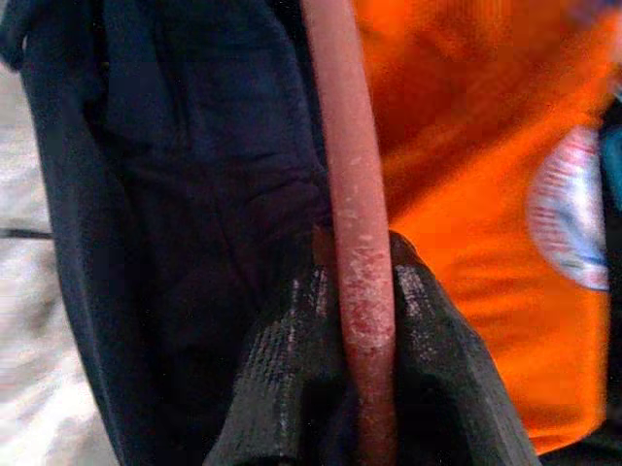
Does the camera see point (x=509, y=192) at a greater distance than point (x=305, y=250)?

yes

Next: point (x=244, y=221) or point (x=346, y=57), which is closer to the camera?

point (x=346, y=57)

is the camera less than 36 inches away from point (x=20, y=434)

yes

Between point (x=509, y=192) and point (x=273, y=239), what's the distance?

2.4 inches

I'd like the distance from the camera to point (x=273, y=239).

3.8 inches

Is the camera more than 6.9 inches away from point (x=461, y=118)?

no

